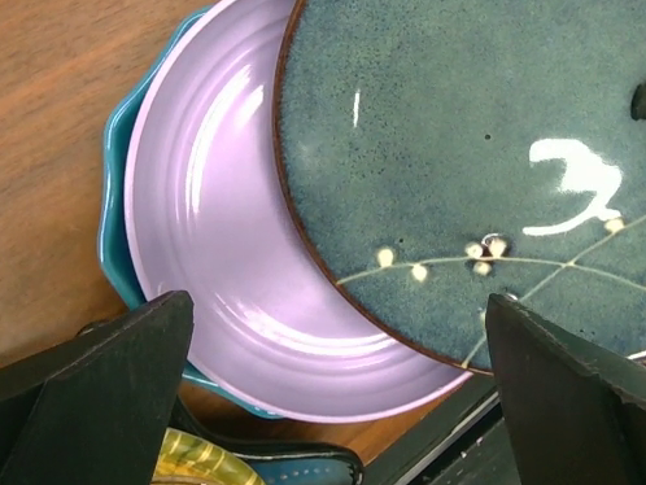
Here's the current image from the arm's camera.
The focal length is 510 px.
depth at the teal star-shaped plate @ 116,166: 0.195 meters
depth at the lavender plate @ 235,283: 0.224 meters
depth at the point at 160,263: 0.202 meters
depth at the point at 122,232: 0.200 meters
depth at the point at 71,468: 0.092 meters
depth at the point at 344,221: 0.219 meters
